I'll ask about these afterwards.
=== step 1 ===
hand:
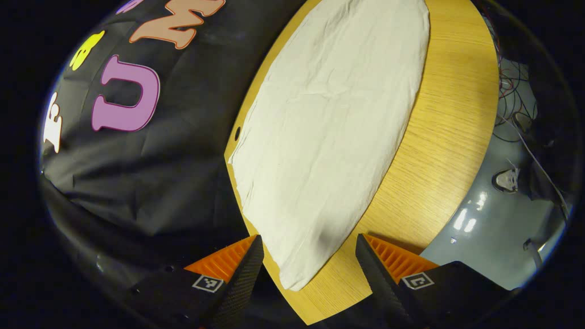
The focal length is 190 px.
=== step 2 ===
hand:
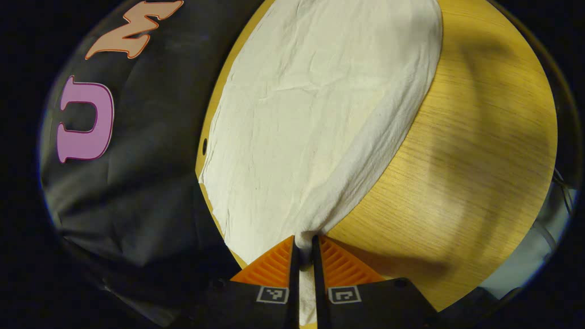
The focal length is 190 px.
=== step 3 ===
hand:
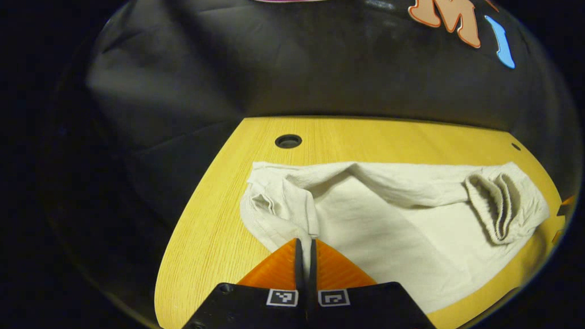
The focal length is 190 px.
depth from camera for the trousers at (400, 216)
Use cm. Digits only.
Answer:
16.5
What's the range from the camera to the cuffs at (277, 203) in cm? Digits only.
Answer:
19.8
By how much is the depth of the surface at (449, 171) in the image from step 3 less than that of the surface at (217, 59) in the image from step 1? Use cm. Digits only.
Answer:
30.3
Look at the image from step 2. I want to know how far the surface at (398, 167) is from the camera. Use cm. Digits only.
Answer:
9.5
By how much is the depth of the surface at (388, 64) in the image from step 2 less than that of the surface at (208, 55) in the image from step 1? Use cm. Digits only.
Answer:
40.4
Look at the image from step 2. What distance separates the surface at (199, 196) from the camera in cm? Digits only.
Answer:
59.4
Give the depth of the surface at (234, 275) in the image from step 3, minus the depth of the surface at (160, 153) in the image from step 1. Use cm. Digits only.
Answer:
-40.3
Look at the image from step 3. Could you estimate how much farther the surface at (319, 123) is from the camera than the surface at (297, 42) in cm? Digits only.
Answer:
11.7
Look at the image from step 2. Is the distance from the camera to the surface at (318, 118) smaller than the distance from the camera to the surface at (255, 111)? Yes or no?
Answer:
Yes.
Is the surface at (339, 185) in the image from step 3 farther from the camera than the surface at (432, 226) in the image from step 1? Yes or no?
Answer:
Yes.
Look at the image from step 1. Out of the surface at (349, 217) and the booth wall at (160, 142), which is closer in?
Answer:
surface at (349, 217)
